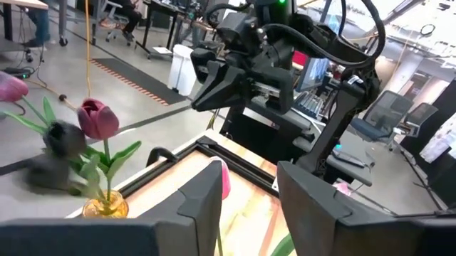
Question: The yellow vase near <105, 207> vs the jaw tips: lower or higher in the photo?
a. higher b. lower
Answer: b. lower

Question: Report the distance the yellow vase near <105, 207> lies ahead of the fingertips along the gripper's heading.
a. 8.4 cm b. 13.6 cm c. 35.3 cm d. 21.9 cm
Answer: d. 21.9 cm

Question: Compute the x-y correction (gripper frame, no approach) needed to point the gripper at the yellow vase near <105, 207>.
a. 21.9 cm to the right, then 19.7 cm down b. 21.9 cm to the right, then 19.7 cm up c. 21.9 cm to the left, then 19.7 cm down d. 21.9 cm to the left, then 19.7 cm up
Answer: c. 21.9 cm to the left, then 19.7 cm down

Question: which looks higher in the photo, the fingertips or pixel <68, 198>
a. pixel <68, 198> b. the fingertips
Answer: b. the fingertips

